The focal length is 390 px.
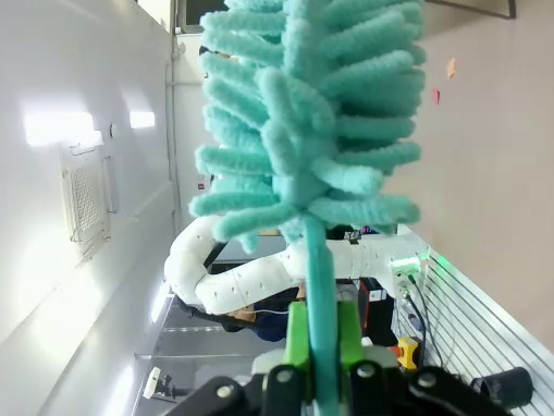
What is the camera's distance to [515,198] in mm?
441

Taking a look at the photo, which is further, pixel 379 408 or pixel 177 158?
pixel 177 158

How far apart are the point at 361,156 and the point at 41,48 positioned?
2.91 metres

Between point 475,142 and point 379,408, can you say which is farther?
point 475,142

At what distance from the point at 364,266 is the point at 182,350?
3.74 meters

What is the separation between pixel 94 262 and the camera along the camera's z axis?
3.11 m

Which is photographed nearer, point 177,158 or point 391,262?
point 391,262

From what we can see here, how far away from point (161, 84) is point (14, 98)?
3737 millimetres

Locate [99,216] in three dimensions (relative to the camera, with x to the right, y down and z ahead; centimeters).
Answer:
(-160.7, 6.1, 330.3)

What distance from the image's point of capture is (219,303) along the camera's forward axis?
1019mm

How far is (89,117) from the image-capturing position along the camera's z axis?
122.64 inches

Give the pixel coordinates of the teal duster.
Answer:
(314, 98)

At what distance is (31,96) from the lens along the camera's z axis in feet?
7.09

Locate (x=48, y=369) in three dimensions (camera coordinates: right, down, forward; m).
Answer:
(-1.544, 1.047, 2.148)

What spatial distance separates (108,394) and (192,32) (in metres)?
5.35

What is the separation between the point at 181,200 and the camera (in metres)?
6.50

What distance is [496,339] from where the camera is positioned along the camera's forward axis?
67.5 centimetres

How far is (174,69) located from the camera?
5954 mm
